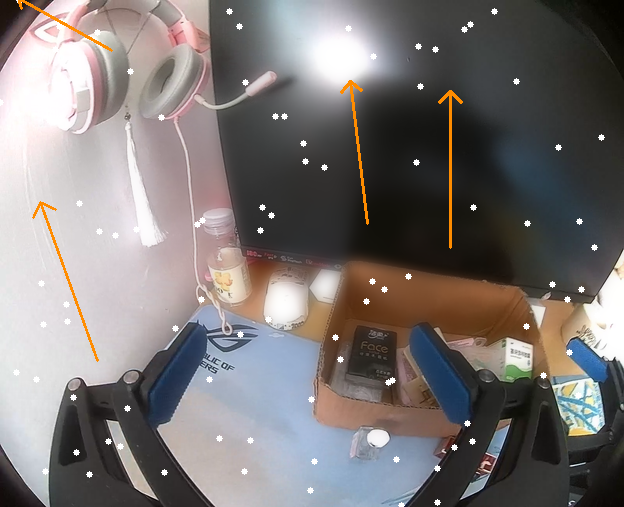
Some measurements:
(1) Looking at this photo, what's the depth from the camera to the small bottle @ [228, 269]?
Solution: 0.305 metres
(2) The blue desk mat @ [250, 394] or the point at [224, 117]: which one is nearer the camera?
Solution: The point at [224, 117]
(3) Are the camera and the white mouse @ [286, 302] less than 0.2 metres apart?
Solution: No
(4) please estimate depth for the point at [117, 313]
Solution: 0.234 metres
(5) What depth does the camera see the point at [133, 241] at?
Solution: 0.248 metres
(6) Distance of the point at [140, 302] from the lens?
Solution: 0.273 metres
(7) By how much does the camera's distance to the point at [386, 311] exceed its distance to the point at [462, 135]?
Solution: 0.139 metres
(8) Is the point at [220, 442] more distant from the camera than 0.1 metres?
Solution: Yes
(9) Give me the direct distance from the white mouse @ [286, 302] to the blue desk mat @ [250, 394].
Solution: 0.133 metres
